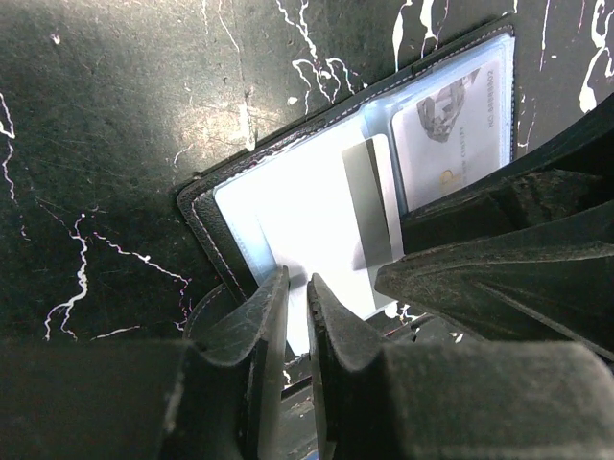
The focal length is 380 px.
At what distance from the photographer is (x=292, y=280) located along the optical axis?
15.3cm

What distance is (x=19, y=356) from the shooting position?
0.033 meters

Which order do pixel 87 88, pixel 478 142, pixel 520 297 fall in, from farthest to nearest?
pixel 478 142, pixel 520 297, pixel 87 88

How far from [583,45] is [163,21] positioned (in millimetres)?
214

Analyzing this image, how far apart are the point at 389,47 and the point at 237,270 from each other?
0.330ft

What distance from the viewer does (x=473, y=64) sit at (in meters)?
0.153

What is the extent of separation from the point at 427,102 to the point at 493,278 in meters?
0.071

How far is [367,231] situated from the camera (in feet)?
0.507

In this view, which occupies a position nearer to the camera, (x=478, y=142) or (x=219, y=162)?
(x=219, y=162)

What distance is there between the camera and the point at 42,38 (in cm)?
8.9

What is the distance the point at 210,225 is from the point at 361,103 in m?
0.070

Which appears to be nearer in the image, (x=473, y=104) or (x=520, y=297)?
(x=520, y=297)

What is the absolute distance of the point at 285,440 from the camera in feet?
0.701

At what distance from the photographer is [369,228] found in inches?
6.07

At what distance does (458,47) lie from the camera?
0.151 m

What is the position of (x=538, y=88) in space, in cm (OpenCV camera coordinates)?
(12.3, -7.5, 19.2)

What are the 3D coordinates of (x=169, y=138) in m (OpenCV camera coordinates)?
(-0.039, -0.028, 0.113)

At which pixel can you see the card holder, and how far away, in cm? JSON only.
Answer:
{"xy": [288, 216], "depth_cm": 13.9}
